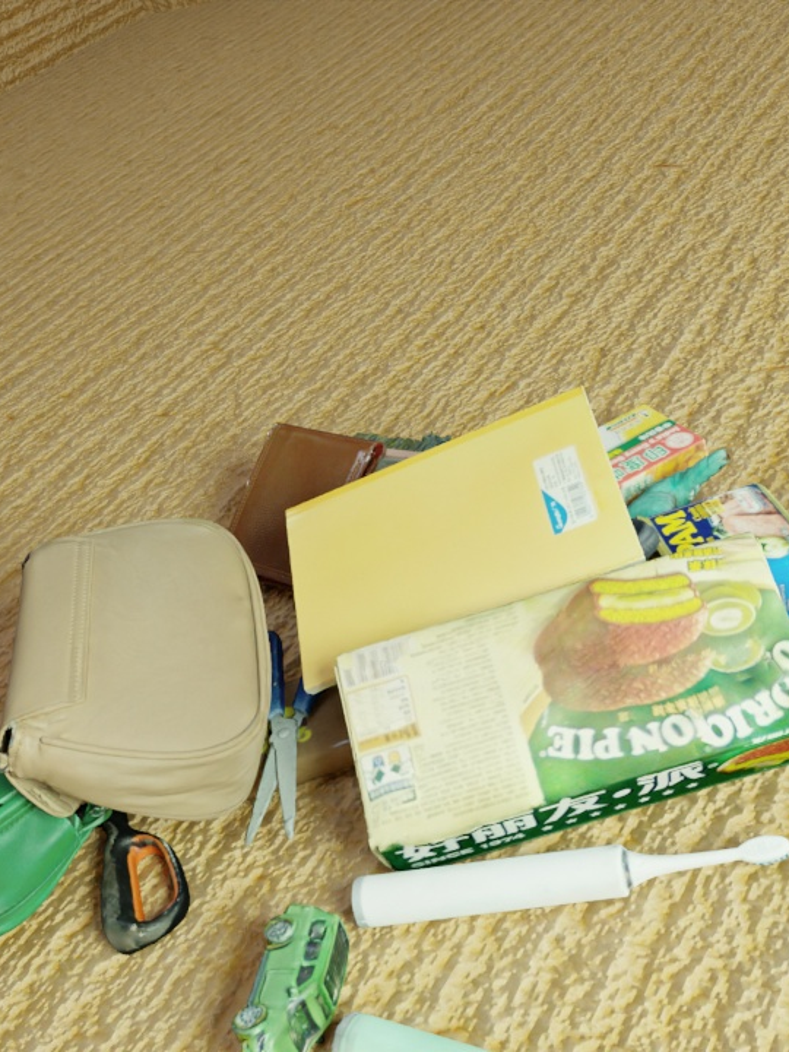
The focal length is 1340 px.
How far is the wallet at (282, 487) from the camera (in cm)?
98.2
